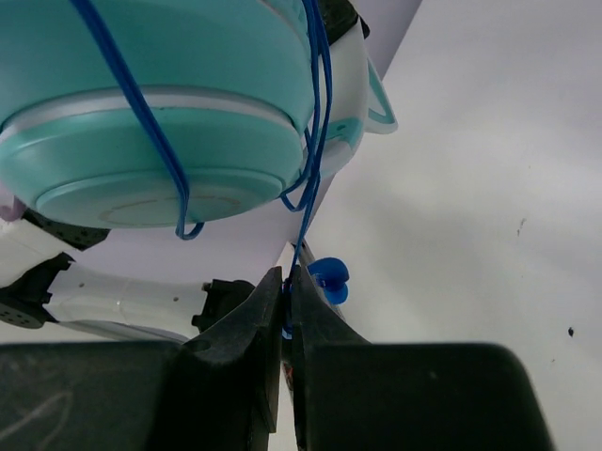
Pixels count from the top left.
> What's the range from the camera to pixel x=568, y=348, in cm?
Roughly 20 cm.
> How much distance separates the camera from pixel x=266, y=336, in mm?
Roughly 80 mm.
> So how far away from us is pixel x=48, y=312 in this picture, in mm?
Roughly 448 mm.
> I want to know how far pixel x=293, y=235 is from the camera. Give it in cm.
Roughly 78 cm.
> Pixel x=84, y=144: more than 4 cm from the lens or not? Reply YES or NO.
YES.
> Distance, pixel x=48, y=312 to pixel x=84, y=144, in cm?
Roughly 45 cm.
